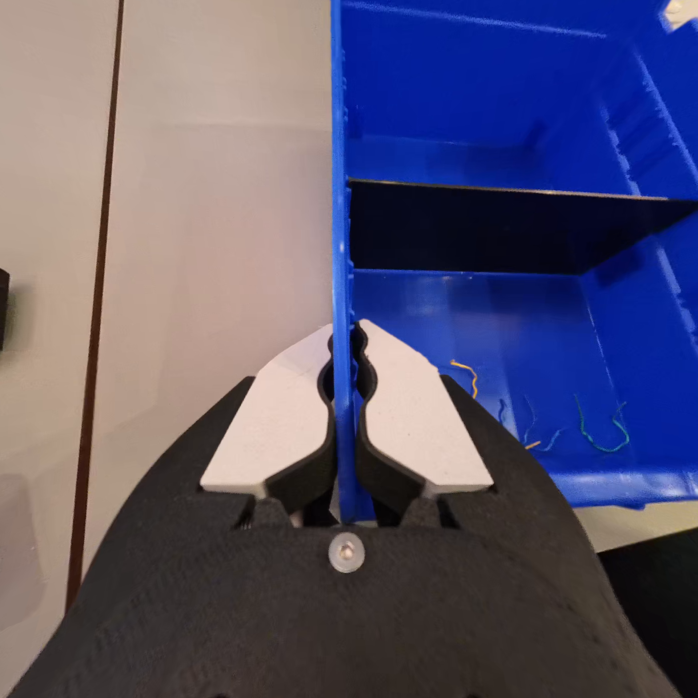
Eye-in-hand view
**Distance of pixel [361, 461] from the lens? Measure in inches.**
Its depth is about 2.9 inches.

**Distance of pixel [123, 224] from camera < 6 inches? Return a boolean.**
False

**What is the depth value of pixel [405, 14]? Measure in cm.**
About 18.7 centimetres.

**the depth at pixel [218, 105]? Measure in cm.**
I'd say 25.8 centimetres.

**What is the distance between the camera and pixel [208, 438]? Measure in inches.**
Around 2.9 inches.

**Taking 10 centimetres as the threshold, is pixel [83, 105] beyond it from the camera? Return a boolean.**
True

